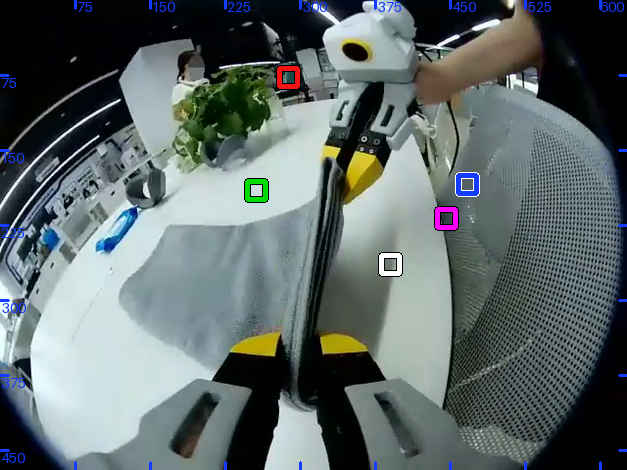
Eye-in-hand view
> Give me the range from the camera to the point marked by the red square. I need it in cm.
about 147.4 cm
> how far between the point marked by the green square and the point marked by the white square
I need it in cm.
about 28.6 cm
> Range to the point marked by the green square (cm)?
about 38.4 cm
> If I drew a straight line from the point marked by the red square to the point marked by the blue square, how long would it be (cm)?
about 193.5 cm
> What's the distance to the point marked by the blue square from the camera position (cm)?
about 19.0 cm
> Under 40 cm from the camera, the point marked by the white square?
yes
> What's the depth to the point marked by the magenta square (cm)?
about 22.5 cm
